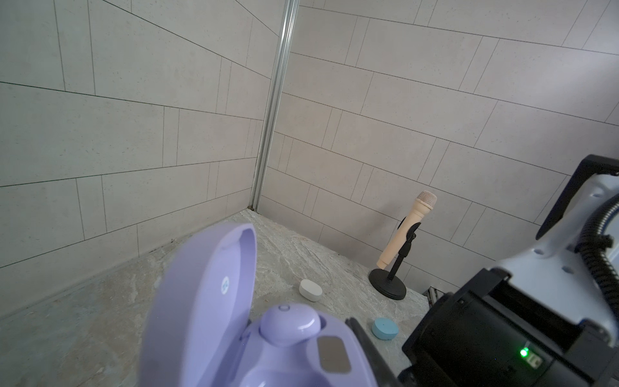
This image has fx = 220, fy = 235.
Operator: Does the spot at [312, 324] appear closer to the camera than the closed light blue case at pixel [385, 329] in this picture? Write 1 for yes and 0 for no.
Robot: 1
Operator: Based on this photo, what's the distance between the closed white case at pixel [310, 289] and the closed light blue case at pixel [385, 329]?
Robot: 0.191 m
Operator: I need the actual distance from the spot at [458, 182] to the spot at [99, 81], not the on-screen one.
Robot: 0.873 m
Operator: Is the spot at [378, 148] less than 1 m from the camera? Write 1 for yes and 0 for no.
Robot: 1
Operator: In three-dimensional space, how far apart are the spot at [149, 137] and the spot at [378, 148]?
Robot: 0.636 m
